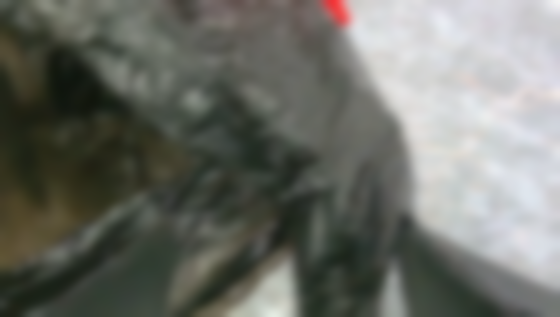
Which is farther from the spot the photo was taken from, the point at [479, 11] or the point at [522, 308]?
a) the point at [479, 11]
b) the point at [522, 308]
a) the point at [479, 11]
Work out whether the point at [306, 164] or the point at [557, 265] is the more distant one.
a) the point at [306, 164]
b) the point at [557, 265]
b) the point at [557, 265]
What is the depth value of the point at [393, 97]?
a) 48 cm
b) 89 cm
a) 48 cm
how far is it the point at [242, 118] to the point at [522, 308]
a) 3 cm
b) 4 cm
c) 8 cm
c) 8 cm
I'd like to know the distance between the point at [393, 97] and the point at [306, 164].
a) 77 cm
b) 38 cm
b) 38 cm
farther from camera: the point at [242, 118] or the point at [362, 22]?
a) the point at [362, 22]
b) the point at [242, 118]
a) the point at [362, 22]
